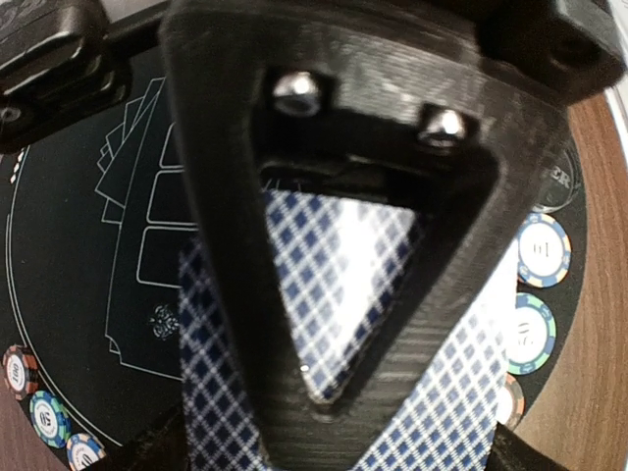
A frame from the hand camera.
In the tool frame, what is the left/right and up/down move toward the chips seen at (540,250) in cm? right: 11.2 / up: 2.3
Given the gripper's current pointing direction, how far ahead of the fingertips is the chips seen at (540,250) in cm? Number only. 7.2
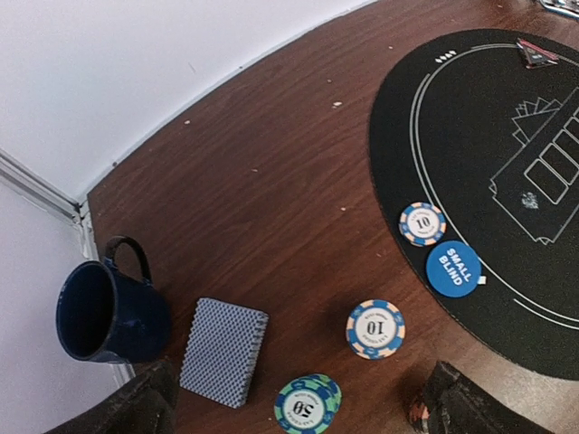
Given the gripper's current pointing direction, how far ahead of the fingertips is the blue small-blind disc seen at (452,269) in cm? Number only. 13.2
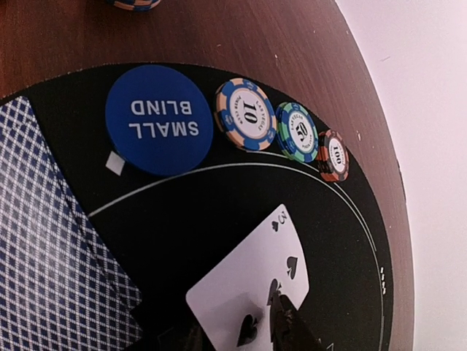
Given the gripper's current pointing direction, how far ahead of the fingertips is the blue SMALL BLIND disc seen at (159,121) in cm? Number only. 3.1
